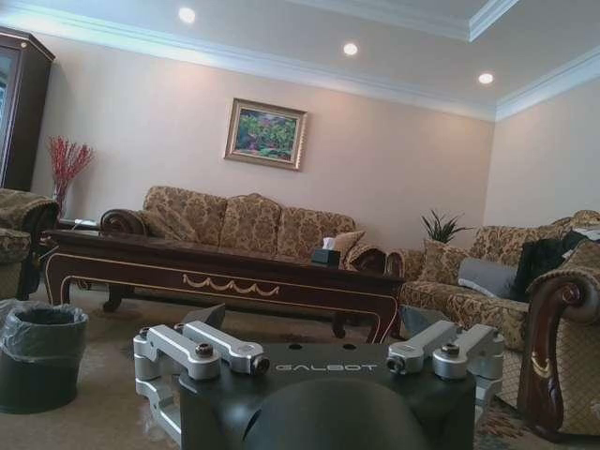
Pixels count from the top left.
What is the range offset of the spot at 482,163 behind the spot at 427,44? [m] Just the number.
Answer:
0.90
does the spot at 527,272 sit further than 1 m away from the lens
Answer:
yes
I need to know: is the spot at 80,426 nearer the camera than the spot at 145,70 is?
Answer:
yes
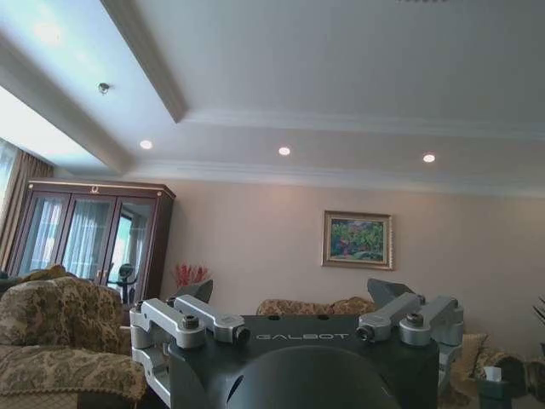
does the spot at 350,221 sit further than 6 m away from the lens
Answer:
no
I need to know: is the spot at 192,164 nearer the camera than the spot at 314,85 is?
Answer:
no
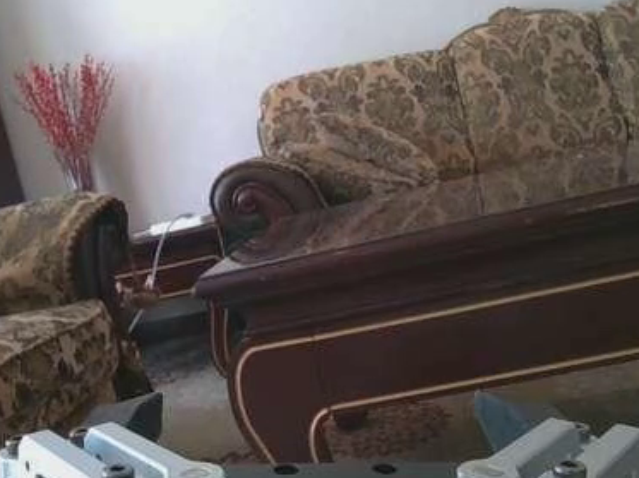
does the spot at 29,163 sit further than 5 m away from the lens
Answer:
no
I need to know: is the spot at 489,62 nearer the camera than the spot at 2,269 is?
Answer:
no
